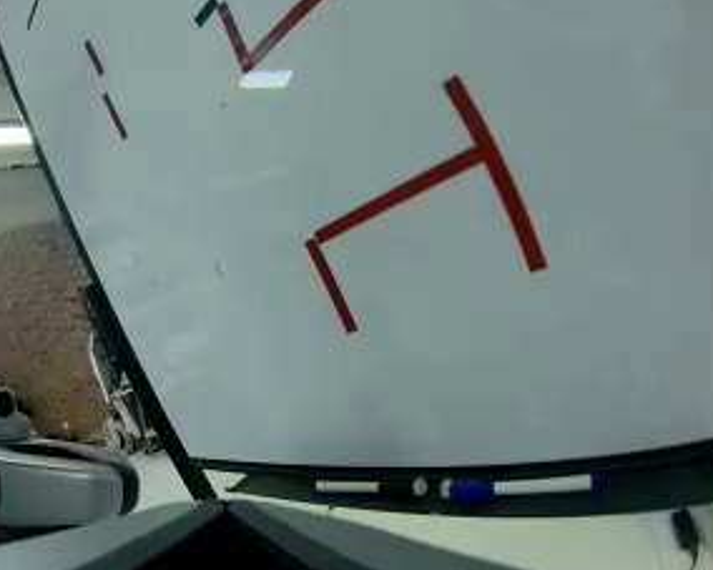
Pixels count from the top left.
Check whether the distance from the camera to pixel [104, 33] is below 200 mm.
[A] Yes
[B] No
[B]
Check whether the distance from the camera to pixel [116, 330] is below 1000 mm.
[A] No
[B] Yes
[B]
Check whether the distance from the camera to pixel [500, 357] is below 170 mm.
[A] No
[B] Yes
[A]
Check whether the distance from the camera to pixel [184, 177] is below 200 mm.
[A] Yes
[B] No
[B]
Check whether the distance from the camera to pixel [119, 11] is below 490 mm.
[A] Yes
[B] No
[A]
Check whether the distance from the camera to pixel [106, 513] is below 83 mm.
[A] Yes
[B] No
[B]
